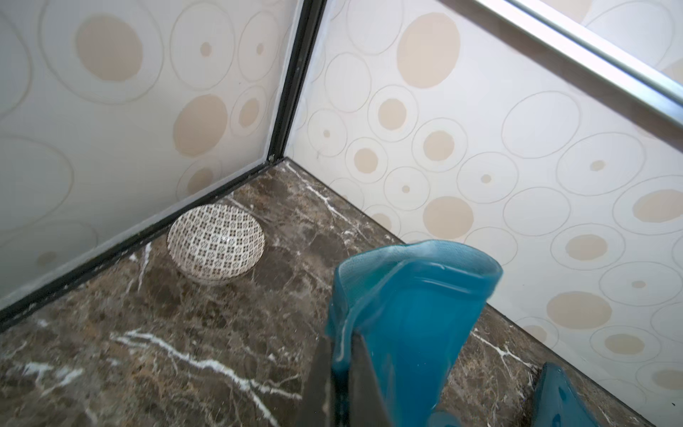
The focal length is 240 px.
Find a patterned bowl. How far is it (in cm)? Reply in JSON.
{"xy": [214, 241], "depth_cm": 36.5}
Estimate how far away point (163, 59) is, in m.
0.282
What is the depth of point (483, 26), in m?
0.372
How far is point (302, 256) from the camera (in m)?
0.432
